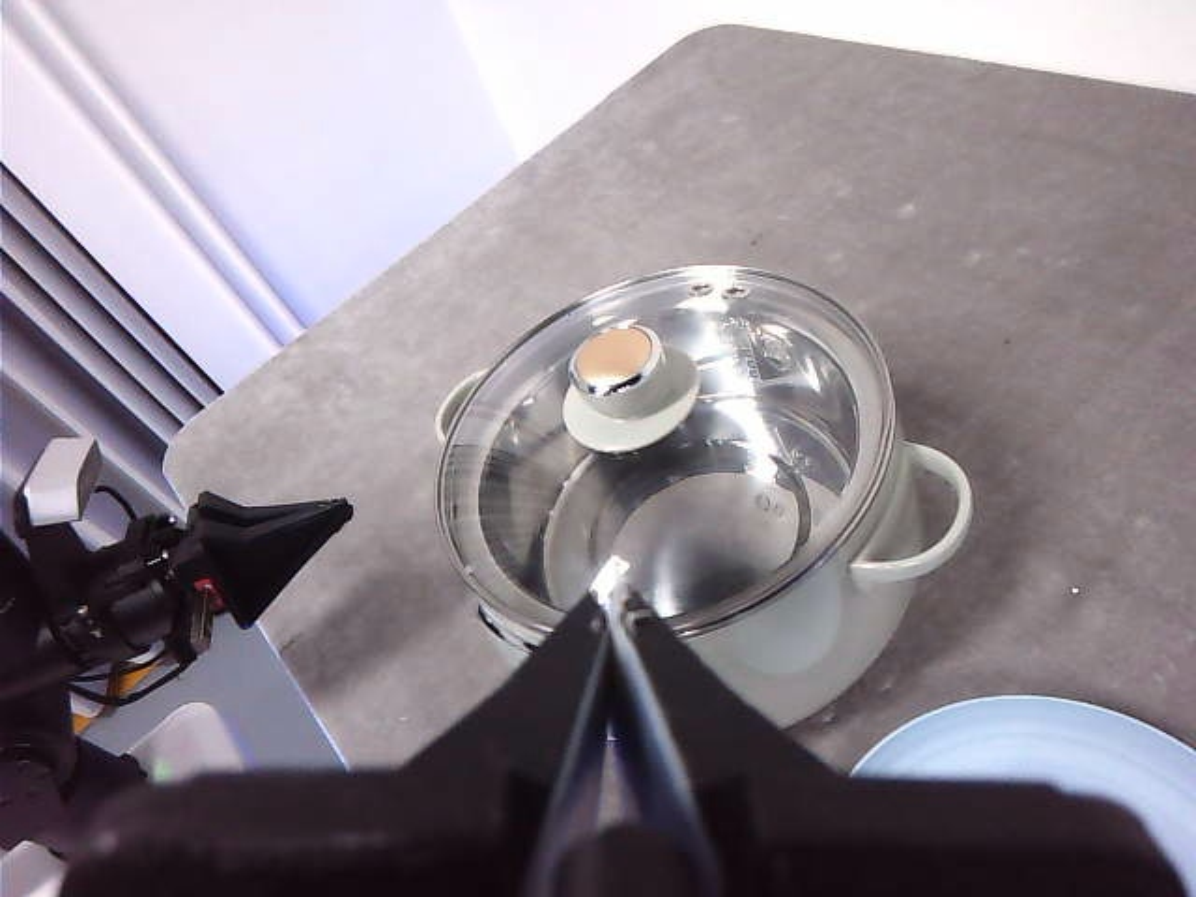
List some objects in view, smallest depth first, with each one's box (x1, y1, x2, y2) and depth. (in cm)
light blue plate: [852, 695, 1196, 895]; 38.6 cm
glass pot lid: [437, 265, 895, 632]; 53.5 cm

